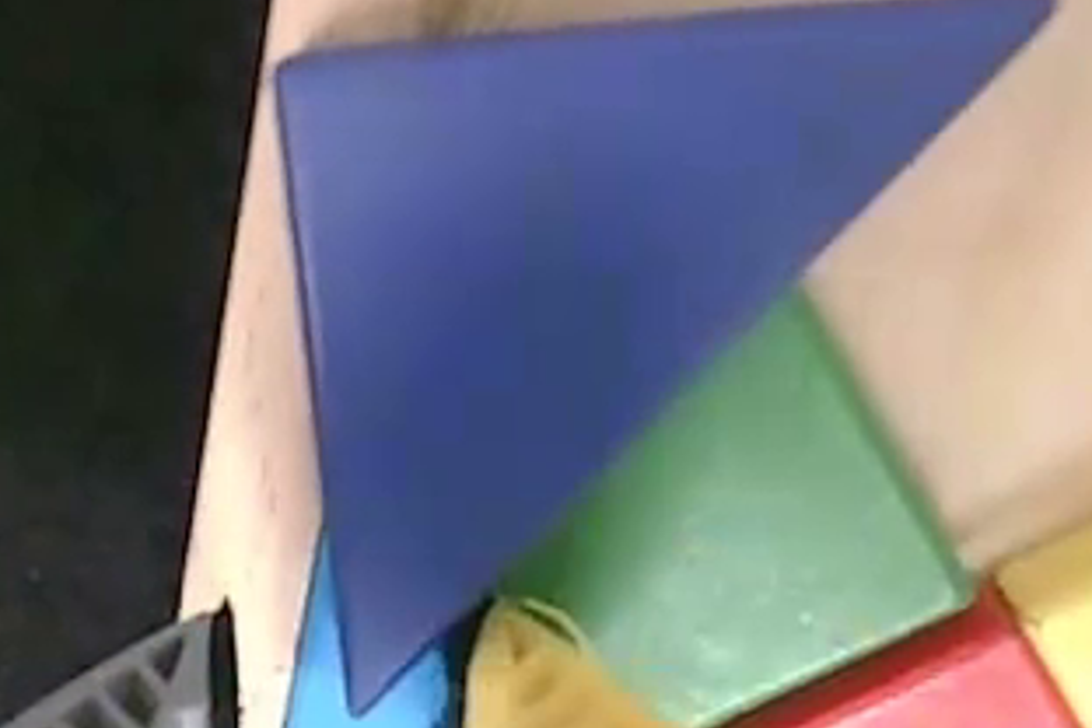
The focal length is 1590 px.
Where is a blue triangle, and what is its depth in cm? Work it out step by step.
Location: (547, 222)
Endpoints: (391, 46), (708, 358)
Size in the image = √((708 - 391)² + (358 - 46)²) = 445 px
Actual size ≈ 3.1 cm
Depth = focal length · actual size / size in the image = 1590 · 3.1 / 445 = 11.1 cm
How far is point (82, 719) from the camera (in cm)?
11.1
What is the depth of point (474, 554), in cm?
11.5
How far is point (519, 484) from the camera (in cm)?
11.4
